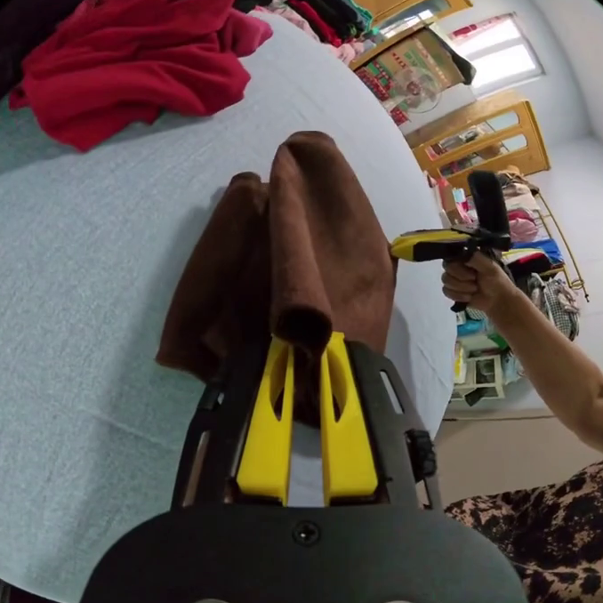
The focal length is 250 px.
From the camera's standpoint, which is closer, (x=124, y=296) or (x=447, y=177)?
(x=124, y=296)

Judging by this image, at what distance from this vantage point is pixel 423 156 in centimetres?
360.8

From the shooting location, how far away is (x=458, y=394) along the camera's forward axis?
2.400 meters

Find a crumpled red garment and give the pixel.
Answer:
(133, 54)

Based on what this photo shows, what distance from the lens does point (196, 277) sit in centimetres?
23.6

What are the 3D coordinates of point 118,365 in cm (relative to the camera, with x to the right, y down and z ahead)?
(-16.3, 5.1, 18.3)

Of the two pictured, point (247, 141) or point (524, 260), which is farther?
point (524, 260)

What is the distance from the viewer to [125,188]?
22.1 cm

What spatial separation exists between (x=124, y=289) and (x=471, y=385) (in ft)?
9.515

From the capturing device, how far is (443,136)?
332.6cm

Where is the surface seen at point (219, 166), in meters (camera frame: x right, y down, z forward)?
(-0.112, -0.188, 0.313)

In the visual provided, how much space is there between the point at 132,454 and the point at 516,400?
337.1 centimetres

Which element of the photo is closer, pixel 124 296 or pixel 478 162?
pixel 124 296

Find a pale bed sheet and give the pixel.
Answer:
(54,303)

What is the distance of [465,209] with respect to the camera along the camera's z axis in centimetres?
299.3

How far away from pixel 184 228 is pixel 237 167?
0.455ft

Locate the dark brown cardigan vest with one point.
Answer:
(320, 232)

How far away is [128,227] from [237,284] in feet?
0.430

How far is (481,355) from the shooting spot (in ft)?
7.498

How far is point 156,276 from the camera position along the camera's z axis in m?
0.228
